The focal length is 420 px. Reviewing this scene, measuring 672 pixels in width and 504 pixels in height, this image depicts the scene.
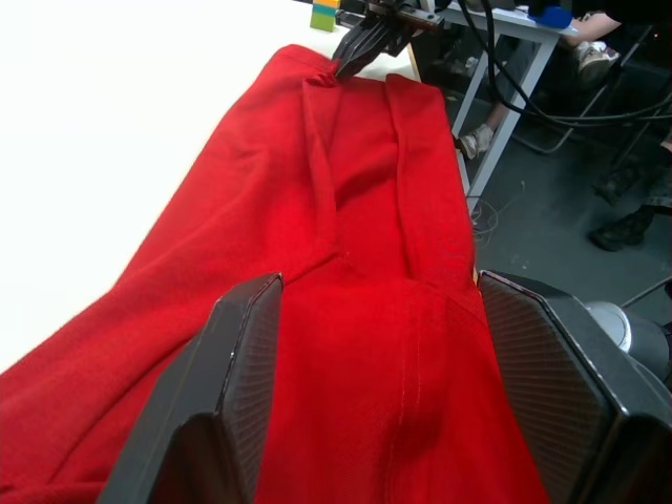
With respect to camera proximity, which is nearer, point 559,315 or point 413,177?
point 559,315

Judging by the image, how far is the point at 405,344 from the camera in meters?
0.152

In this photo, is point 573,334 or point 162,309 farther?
point 162,309

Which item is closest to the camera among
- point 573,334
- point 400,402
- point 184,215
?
point 573,334

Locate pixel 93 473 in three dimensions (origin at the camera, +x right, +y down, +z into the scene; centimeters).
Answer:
(-5.8, 5.3, 9.8)

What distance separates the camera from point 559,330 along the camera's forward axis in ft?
0.225

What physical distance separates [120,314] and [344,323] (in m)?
0.077

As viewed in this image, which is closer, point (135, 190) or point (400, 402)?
point (400, 402)

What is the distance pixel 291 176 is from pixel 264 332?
16.9 cm

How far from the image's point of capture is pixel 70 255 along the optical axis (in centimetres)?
17.3

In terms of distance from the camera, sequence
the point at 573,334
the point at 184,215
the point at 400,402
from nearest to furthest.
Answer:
the point at 573,334, the point at 400,402, the point at 184,215

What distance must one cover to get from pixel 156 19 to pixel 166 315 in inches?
16.42

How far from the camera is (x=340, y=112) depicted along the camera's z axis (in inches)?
12.55

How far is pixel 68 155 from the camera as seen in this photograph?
223 mm

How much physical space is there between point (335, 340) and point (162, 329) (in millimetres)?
58

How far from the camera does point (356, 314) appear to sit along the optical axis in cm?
15.4

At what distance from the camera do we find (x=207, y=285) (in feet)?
0.488

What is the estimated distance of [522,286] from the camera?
83 millimetres

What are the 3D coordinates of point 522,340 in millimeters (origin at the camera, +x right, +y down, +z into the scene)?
(36, 17, 80)

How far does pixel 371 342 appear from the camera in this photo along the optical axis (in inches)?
5.86

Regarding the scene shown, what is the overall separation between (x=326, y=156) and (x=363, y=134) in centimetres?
5.5

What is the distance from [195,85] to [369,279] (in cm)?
24.4

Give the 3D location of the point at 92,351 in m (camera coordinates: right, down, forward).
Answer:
(-0.072, 0.030, 0.122)
